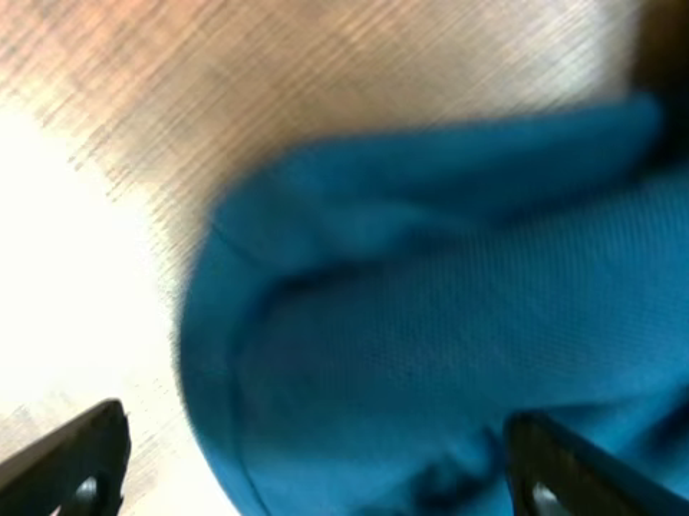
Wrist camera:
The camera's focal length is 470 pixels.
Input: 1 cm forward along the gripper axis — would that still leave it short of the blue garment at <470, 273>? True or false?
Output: true
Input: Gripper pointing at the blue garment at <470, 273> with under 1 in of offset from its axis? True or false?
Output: false
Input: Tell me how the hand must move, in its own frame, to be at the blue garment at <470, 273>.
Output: right 3.5 cm, up 2.3 cm, forward 2.3 cm
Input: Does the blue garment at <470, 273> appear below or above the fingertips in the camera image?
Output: above
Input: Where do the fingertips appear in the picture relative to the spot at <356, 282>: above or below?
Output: below
